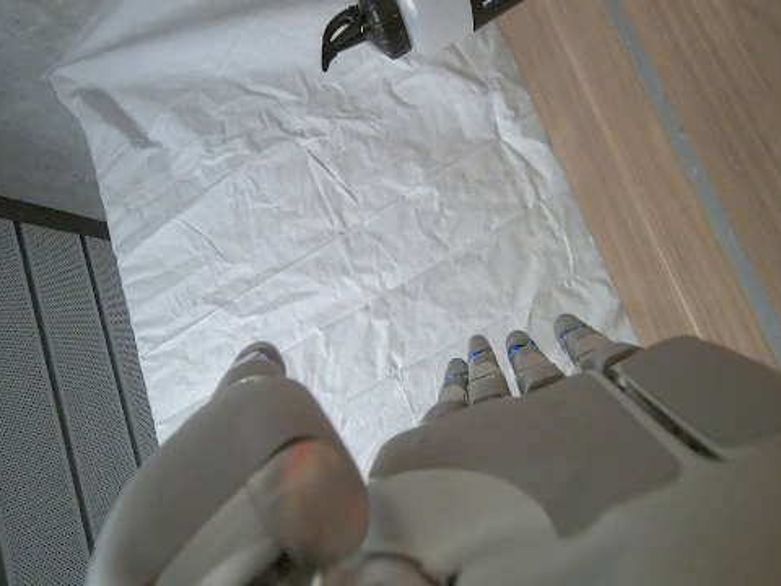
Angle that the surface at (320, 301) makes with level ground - 90 degrees
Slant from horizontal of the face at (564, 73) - 0 degrees
